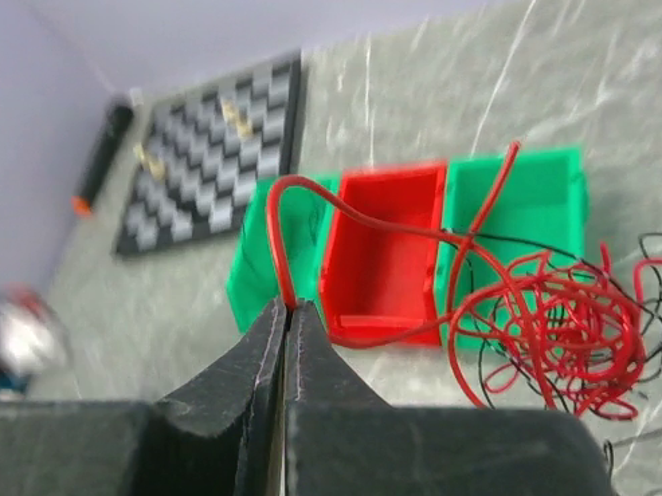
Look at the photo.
> Which is the more faraway one, point (86,215) or the green bin at (535,196)? Reply in plain English.
The farther one is point (86,215).
> nearer the camera? point (510,459) or point (27,278)
Reply in plain English.
That would be point (510,459).
> What distance separates point (513,65) from the camera? No need to be exact. Reply in plain English.
I'd say 0.66 metres.
> Depth estimate for point (171,378), please. No need to be exact. Reply in plain English.
The depth is 0.67 metres.
> Does point (398,244) fall at a range of less than 1.1 metres from the camera?
Yes.
> If you stretched a string from point (513,65) straight to point (27,278), how long would it be? No need to be exact. Reply in plain English.
Just about 0.85 metres.
> What's the distance from my viewpoint to point (410,298)? No need to be exact. Reply in plain English.
0.57 metres.
